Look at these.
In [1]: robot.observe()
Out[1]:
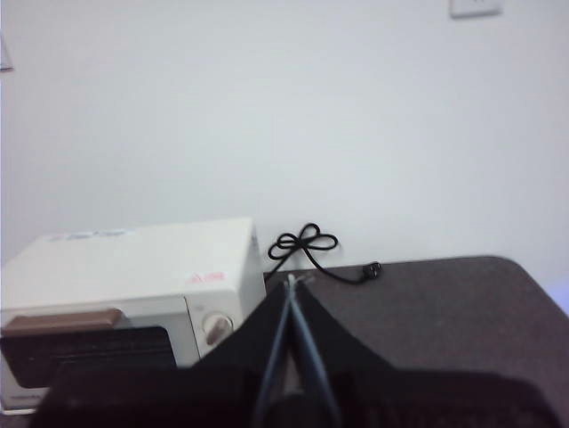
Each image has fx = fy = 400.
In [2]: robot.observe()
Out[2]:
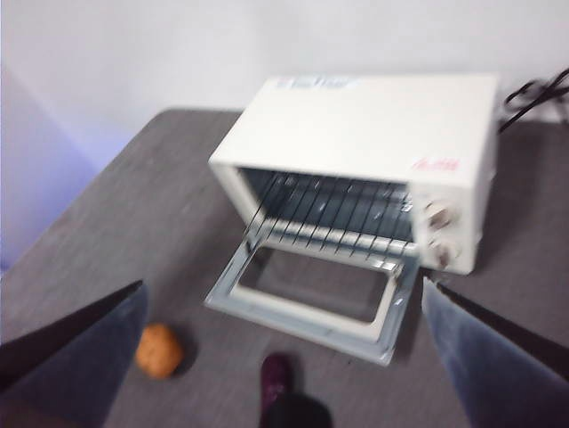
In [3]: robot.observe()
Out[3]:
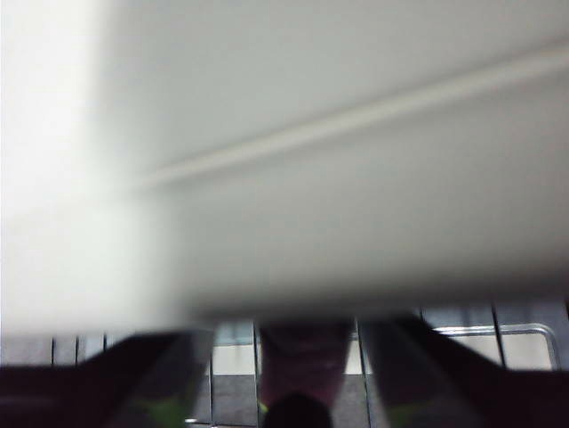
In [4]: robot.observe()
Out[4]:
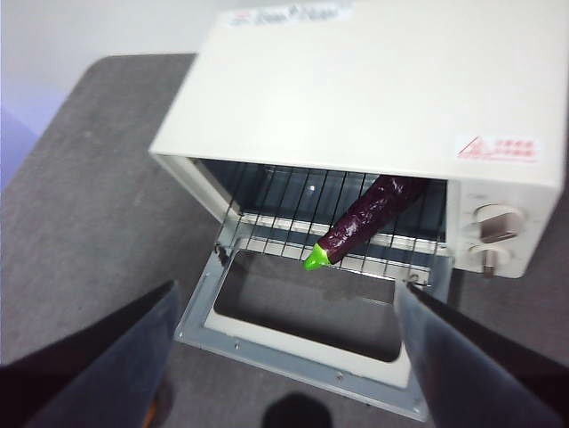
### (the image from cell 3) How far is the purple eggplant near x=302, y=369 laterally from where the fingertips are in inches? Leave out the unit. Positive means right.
+0.1

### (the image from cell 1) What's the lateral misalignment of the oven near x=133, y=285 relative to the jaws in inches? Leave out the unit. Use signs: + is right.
-7.7

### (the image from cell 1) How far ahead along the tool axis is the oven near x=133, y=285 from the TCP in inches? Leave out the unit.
12.5

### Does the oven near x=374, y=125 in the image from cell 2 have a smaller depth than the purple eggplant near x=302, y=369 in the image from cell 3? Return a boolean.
false

